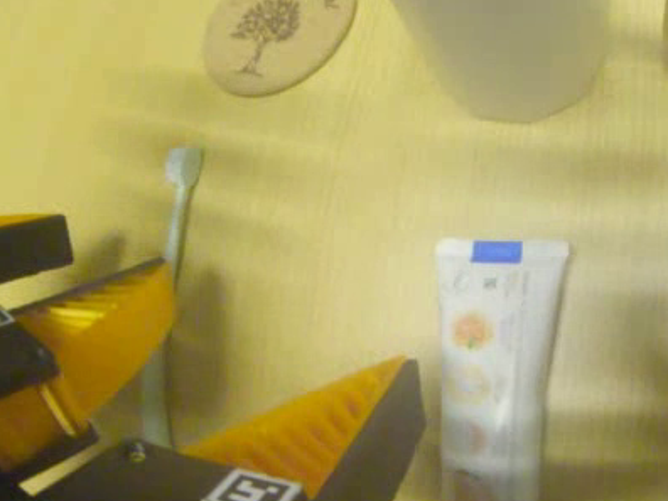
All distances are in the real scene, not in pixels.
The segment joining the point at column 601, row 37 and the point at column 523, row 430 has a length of 170 mm.
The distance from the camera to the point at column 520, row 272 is 187 mm.
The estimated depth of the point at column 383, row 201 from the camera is 231 mm.
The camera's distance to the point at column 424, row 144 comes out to 227 mm.
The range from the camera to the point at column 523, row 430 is 178 mm.
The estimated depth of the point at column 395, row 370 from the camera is 159 mm.
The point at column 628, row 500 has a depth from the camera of 171 mm.
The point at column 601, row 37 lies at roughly 167 mm from the camera.
